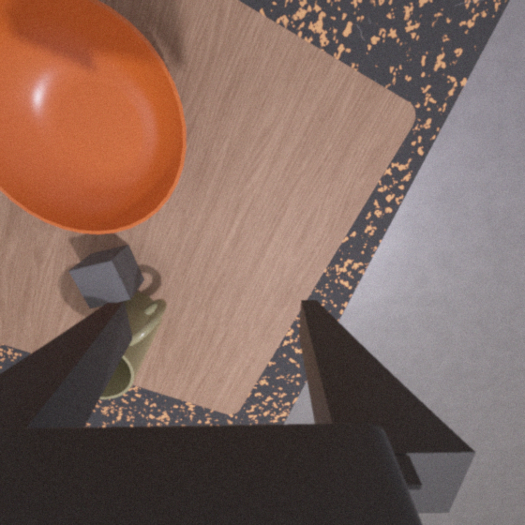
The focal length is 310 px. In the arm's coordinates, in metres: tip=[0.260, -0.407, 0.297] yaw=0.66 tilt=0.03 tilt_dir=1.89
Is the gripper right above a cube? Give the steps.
Cube: at (108, 277)
Going straight down, the gripper lands at: (241, 193)
Offset right in the picture ≈ -0.136 m
Offset up in the picture ≈ -0.076 m
Picture right, in the arm's axes = (cos(yaw), sin(yaw)) = (cos(0.66), sin(0.66)) = (0.790, 0.613)
Picture up, in the arm's axes = (-sin(yaw), cos(yaw)) = (-0.613, 0.790)
Move = offset right · picture right + offset up · picture up = -0.136 · (0.790, 0.613) + (-0.076) · (-0.613, 0.790) = (-0.061, -0.143) m
Target = tip + move = (0.260, -0.407) + (-0.061, -0.143) = (0.199, -0.550) m
Length of the move = √((-0.061)² + (-0.143)²) = 0.155 m
Lined up (within 0.02 m)? 0.155 ≥ 0.02, so no
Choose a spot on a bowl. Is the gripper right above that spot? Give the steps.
Bowl: at (85, 116)
Going straight down, the gripper lands at: (241, 193)
Offset right in the picture ≈ -0.145 m
Offset up in the picture ≈ 0.074 m
Picture right, in the arm's axes = (cos(yaw), sin(yaw)) = (cos(0.66), sin(0.66)) = (0.790, 0.613)
Picture up, in the arm's axes = (-sin(yaw), cos(yaw)) = (-0.613, 0.790)
Move = offset right · picture right + offset up · picture up = -0.145 · (0.790, 0.613) + 0.074 · (-0.613, 0.790) = (-0.160, -0.030) m
Target = tip + move = (0.260, -0.407) + (-0.160, -0.030) = (0.100, -0.437) m
Length of the move = √((-0.160)² + (-0.030)²) = 0.163 m
Lined up (within 0.02 m)? 0.163 ≥ 0.02, so no
